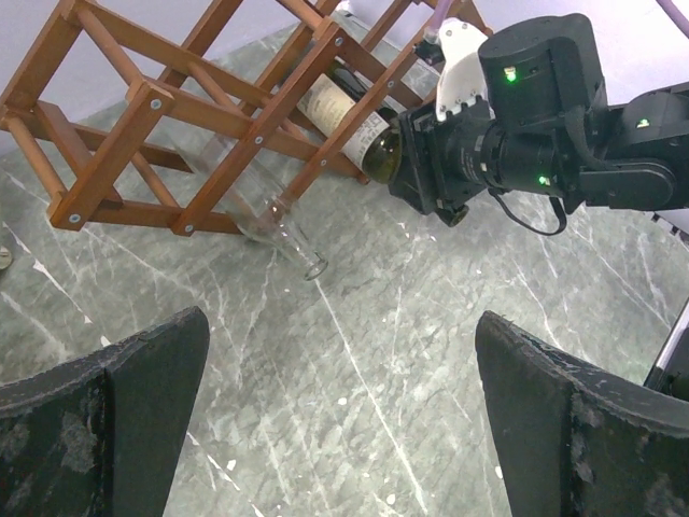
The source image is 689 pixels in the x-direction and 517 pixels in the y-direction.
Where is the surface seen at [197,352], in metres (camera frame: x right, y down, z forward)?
(-0.044, 0.028, 0.139)

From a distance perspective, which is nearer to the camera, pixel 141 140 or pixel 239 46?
pixel 141 140

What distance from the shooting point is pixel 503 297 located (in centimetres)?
52.8

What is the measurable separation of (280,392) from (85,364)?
359 mm

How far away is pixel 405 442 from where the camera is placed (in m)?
0.429

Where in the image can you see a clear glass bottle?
(270,221)

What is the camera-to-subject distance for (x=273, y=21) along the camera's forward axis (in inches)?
28.85

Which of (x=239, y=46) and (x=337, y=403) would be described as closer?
(x=337, y=403)

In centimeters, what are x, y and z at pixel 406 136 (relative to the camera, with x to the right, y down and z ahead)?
(5.6, -11.0, 41.8)

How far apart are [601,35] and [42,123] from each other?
638 mm

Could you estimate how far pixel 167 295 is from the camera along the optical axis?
48.1 centimetres

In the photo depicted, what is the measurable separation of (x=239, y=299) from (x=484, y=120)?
29.6 centimetres

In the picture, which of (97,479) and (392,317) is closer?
(97,479)

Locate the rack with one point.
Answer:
(164,117)

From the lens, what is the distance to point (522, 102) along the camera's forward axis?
30.9 centimetres

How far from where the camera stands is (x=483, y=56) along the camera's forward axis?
1.012 feet

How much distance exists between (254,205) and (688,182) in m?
0.344

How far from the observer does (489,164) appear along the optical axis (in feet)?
1.235

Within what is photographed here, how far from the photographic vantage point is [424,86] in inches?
28.24
